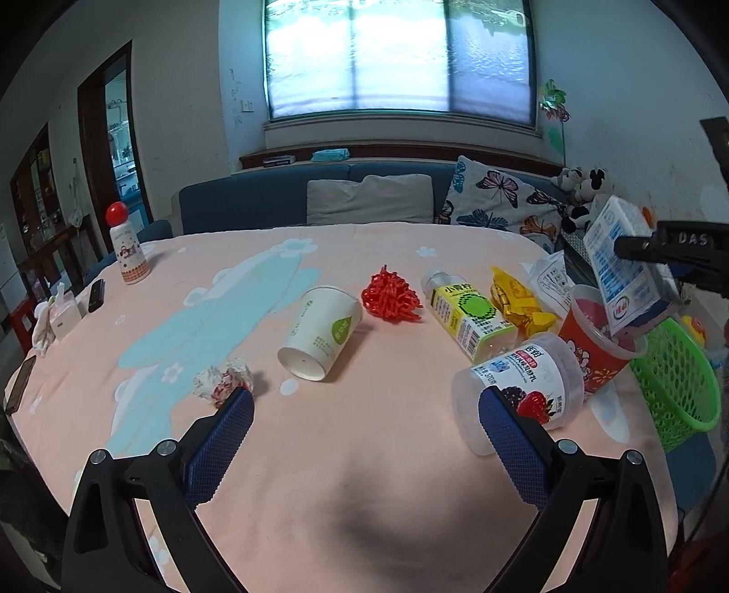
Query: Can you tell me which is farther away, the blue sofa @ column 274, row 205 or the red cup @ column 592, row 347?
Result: the blue sofa
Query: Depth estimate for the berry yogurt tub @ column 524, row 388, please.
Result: 17.1 cm
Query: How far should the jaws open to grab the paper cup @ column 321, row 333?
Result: 5.3 cm
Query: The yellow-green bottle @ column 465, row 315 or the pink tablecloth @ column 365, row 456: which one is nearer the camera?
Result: the pink tablecloth
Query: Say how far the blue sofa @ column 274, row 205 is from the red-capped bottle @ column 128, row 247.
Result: 94.9 cm
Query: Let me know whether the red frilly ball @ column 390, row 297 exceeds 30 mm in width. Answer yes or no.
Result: yes
